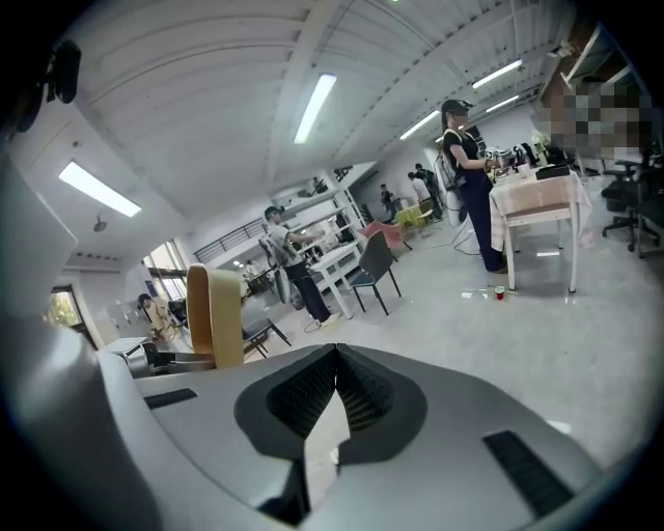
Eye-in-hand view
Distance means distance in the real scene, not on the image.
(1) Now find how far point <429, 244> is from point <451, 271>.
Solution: 1.22 meters
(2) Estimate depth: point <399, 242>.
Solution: 2.73 meters
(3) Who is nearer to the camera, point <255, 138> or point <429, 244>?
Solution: point <255, 138>
